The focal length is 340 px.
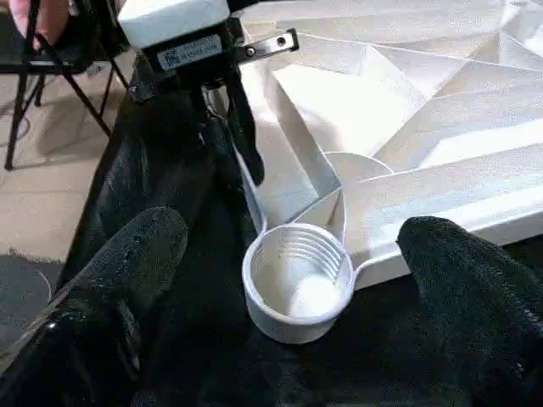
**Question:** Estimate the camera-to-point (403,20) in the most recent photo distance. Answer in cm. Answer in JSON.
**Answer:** {"answer_cm": 38.6}

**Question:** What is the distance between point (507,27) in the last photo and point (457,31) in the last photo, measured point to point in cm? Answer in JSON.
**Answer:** {"answer_cm": 5.9}

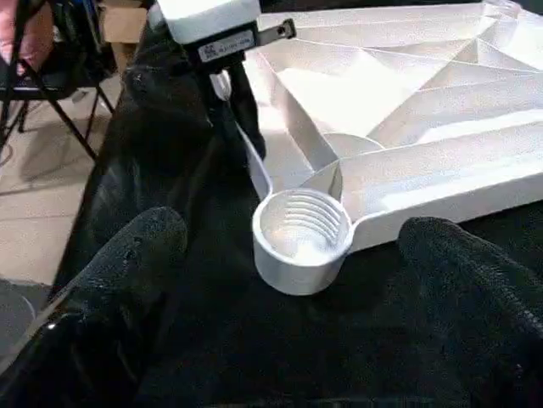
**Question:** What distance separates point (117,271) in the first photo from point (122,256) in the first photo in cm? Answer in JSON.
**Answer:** {"answer_cm": 0.5}

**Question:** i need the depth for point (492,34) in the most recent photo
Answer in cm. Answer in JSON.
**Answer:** {"answer_cm": 42.9}

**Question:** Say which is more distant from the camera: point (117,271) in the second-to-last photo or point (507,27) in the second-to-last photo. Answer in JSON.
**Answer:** {"answer": "point (507,27) in the second-to-last photo"}

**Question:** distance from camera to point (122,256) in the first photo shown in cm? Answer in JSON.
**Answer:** {"answer_cm": 7.4}

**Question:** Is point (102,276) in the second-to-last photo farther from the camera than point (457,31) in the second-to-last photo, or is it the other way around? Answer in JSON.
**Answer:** {"answer": "point (457,31) in the second-to-last photo"}

